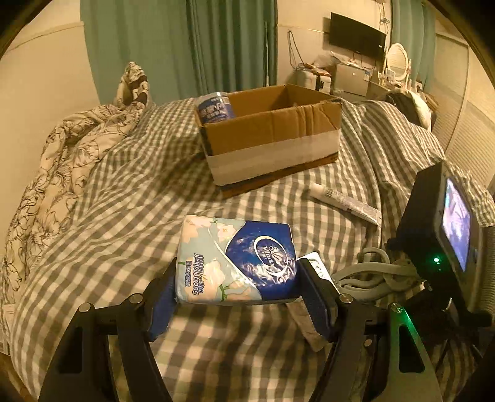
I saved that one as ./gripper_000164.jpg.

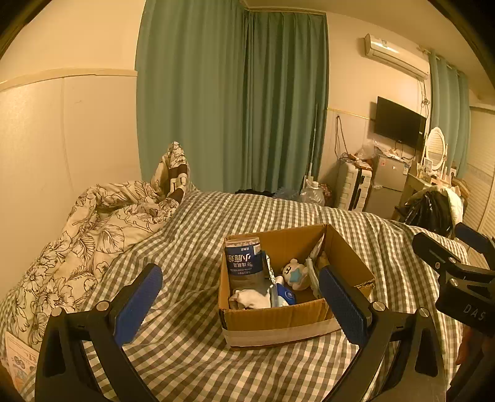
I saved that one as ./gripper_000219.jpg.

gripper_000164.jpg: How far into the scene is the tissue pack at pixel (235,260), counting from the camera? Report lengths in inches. 4in
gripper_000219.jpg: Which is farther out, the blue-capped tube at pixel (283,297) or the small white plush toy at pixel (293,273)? the small white plush toy
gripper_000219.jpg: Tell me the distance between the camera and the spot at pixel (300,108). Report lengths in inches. 73in
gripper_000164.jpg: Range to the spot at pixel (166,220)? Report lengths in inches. 9in
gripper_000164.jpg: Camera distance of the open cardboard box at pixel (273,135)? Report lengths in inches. 9in
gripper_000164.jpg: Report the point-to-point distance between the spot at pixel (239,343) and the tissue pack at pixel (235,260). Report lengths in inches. 3in
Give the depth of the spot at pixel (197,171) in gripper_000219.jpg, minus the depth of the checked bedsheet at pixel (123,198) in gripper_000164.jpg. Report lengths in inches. 40in
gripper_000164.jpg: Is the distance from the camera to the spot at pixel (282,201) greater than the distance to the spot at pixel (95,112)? no
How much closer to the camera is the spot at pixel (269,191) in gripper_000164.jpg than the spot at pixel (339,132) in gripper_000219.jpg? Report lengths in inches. 60in
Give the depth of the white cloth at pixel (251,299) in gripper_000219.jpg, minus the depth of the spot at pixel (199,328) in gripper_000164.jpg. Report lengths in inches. 6in
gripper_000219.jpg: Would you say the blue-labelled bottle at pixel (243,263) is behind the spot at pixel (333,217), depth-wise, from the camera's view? no
